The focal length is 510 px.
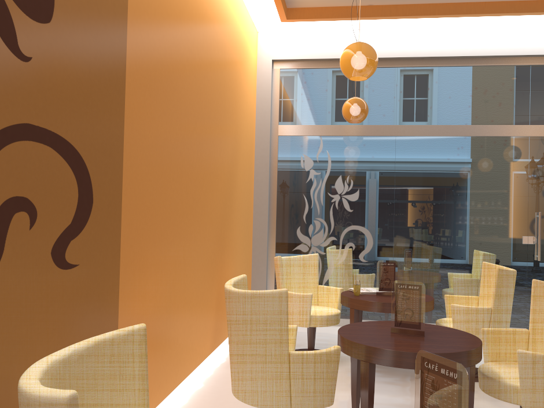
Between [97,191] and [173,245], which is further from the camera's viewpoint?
[173,245]

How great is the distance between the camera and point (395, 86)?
669cm

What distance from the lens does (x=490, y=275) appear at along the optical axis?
494cm

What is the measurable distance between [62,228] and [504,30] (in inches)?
240

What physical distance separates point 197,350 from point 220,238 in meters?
1.16

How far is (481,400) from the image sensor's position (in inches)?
157

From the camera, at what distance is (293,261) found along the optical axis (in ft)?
18.1

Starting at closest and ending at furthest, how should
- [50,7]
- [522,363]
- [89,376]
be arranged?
[89,376] → [50,7] → [522,363]

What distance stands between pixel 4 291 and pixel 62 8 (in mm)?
1222

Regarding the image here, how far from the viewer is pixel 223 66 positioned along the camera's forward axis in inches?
199

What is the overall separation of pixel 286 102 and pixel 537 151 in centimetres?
324

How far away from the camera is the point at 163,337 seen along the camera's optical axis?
11.6 ft

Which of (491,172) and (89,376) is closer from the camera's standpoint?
(89,376)

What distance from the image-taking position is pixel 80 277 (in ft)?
7.94

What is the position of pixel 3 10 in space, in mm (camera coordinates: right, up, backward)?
(-963, 693, -1854)

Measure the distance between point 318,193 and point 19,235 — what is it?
5084mm

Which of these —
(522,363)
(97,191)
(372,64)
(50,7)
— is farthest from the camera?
(372,64)

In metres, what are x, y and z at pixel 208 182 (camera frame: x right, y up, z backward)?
(-0.57, 0.19, -4.61)

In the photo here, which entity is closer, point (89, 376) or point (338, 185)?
point (89, 376)

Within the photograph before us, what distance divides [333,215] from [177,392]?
3408 mm

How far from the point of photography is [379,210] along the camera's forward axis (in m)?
6.67

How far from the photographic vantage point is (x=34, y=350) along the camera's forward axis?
207 cm

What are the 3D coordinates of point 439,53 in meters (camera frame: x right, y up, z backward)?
(2.13, 1.91, -6.54)
